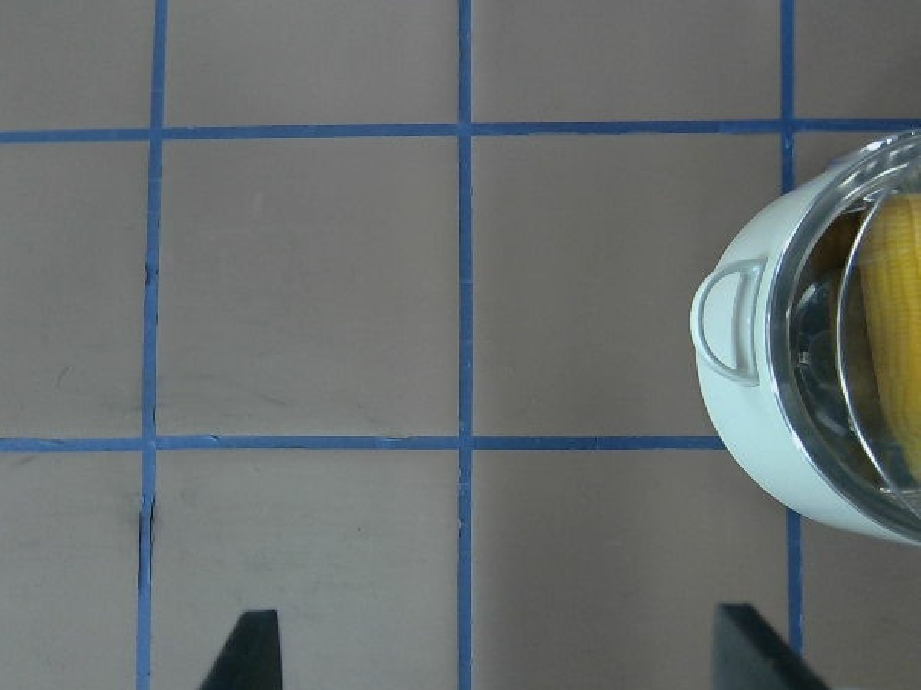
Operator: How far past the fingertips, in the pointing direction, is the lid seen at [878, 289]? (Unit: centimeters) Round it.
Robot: 30
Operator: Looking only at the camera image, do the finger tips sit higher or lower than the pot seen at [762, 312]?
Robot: lower
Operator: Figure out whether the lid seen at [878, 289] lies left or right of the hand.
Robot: right
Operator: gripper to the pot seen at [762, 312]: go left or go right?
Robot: right
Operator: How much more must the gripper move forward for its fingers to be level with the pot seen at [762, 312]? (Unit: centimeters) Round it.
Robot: 25
